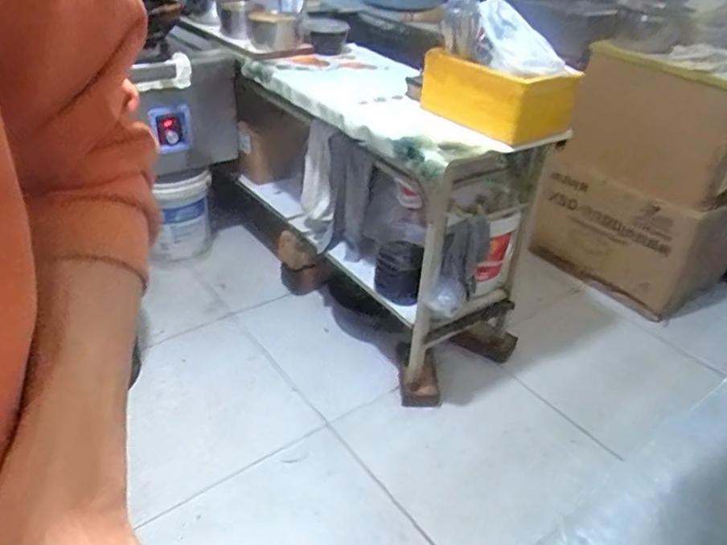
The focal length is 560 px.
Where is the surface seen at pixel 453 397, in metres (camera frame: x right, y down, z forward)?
(0.283, 0.395, 1.782)

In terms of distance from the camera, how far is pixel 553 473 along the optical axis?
61.78 inches

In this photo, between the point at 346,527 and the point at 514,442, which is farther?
the point at 514,442

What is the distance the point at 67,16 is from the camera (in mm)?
265

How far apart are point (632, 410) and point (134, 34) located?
181.3 cm

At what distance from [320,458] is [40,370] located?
1.351m

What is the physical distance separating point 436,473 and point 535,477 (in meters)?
0.276

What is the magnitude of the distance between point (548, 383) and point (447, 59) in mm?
1067

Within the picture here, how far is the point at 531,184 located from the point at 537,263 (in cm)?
102.2

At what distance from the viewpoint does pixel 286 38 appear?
194.8 cm

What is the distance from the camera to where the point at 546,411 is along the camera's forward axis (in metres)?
1.748

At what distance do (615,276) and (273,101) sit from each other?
1.658m

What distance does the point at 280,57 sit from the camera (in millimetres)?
1882

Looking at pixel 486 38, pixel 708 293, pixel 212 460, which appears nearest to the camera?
pixel 486 38

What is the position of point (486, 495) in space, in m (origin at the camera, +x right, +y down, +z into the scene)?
(0.328, 0.593, 1.498)

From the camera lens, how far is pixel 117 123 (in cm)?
32.6

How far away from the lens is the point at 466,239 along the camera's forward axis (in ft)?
4.692

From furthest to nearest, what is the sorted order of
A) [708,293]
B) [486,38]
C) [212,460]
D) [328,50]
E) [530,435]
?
[708,293]
[328,50]
[530,435]
[212,460]
[486,38]

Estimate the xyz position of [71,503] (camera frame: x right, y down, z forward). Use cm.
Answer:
(-12.3, 9.8, 23.9)

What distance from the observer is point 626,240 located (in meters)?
2.399

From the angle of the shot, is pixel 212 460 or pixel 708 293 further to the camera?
pixel 708 293

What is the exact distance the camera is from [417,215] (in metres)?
1.512
